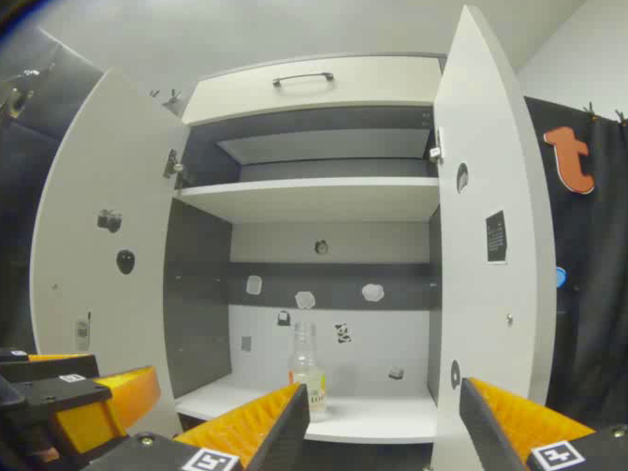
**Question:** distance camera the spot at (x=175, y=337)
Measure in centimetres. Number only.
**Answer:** 50.9

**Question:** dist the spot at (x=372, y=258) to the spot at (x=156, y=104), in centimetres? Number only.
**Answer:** 61.3

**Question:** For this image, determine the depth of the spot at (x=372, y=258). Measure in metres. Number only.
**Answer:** 0.725

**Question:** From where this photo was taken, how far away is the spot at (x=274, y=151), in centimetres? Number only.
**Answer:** 70.0

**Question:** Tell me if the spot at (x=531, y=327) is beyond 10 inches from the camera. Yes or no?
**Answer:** no

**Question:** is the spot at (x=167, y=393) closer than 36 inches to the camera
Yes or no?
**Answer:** yes

